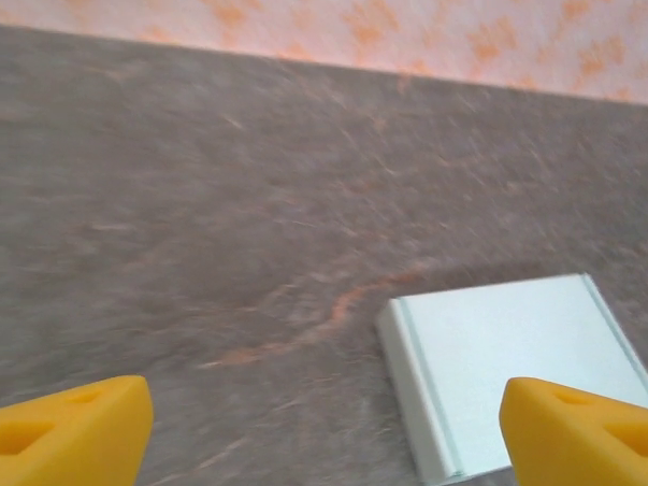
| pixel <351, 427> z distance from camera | 25.7 centimeters |
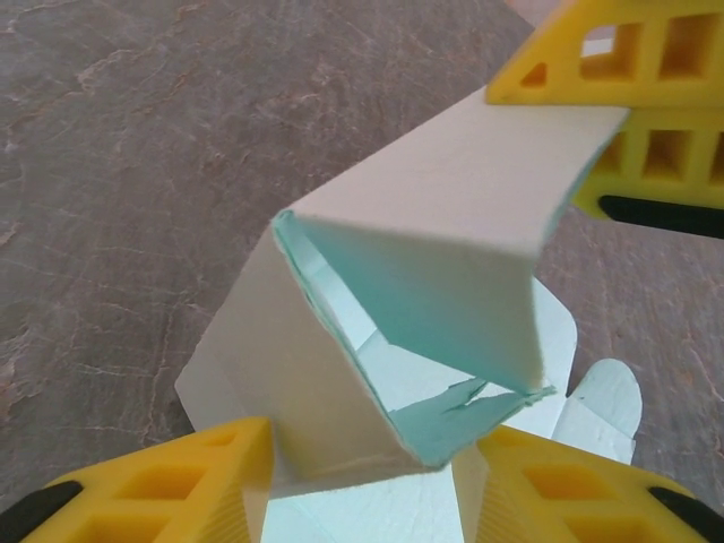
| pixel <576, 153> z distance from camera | 7.0 centimeters |
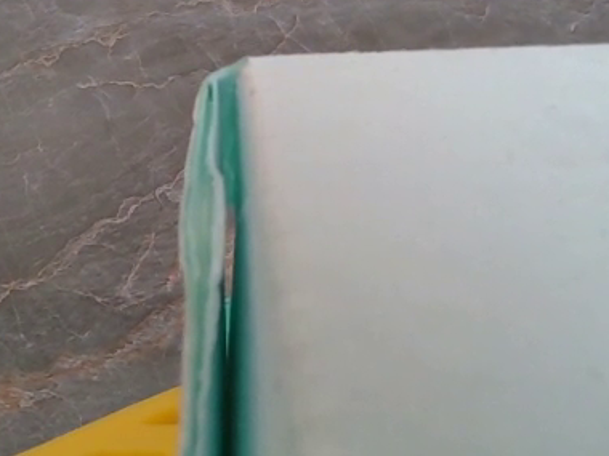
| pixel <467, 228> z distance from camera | 7.7 centimeters |
